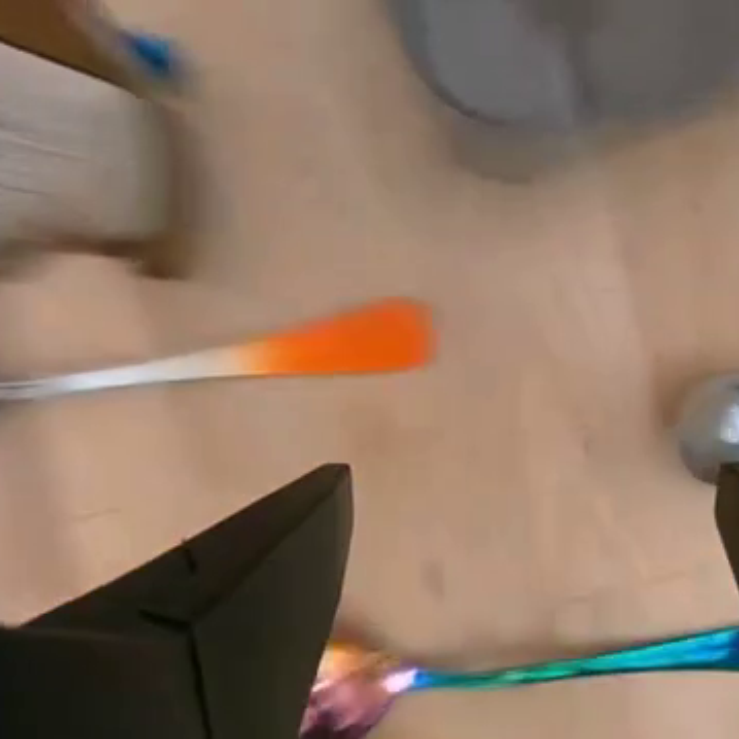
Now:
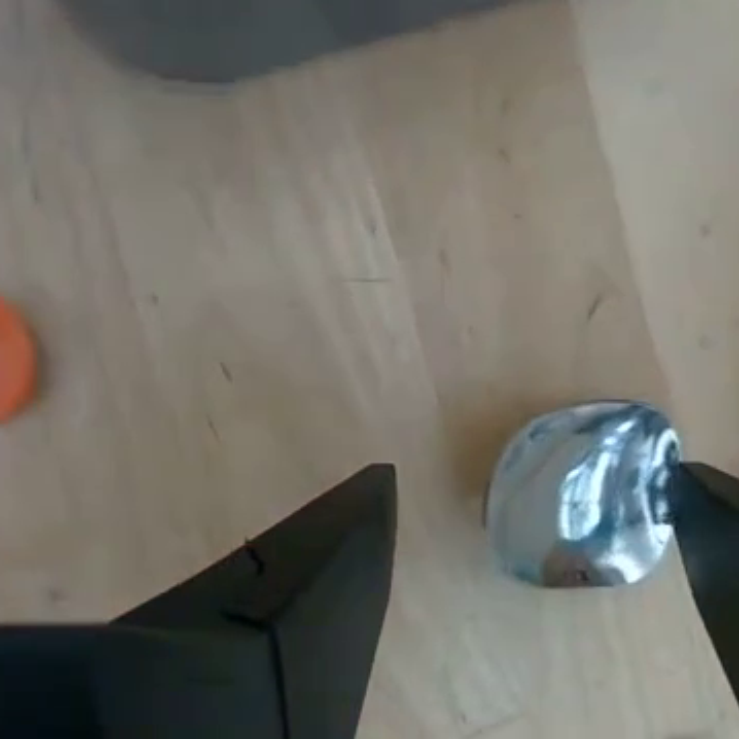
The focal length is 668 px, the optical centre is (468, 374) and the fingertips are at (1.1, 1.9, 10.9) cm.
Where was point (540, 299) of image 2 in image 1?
[717, 302]
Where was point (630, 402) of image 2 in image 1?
out of view
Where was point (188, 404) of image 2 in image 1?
[502, 364]
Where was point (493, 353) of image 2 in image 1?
[684, 335]
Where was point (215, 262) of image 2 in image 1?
[517, 282]
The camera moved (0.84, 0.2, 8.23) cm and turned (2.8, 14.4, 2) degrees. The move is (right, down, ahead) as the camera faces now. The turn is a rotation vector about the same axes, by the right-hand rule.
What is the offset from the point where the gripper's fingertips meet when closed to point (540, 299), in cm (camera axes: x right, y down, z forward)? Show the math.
Match in image 1: (717, 302)
Lens distortion: small
With the camera's turn undone = (717, 302) rotated by (-2.8, -14.4, -2) degrees = (536, 333)
Disparity in y = 333 - 299 = 34 px
Pixels from centre = 333 - 374 = -41 px
Depth = (focal length · move down - pixels from centre · move ahead) / disparity = (668 · 0.2 - (-41) · 8.23) / 34 = (133.6 - (-337.43)) / 34 = 471.03 / 34 = 13.9 cm
Right of the camera = (x - centre x) · depth / focal length = (540 - 468) · 13.9 / 668 = 1.5 cm
Down from the camera = (y - centre y) · depth / focal length = (299 - 374) · 13.9 / 668 = -1.6 cm
From the fingertips = (right, down, depth) - fingertips = (1.5, -1.6, 13.9) - (1.1, 1.9, 10.9) = (0.4, -3.5, 3.0) cm
Between the fingers? no
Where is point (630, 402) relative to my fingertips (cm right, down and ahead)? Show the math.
Match in image 1: out of view, so can't triangulate
Depth ≈ 12.5 cm
Right of the camera = (x - centre x) · depth / focal length = (630 - 468) · 12.5 / 668 = 3.0 cm
Down from the camera = (y - centre y) · depth / focal length = (402 - 374) · 12.5 / 668 = 0.5 cm
From the fingertips = (right, down, depth) - fingertips = (3.0, 0.5, 12.5) - (1.1, 1.9, 10.9) = (1.9, -1.4, 1.6) cm
Between the fingers? no
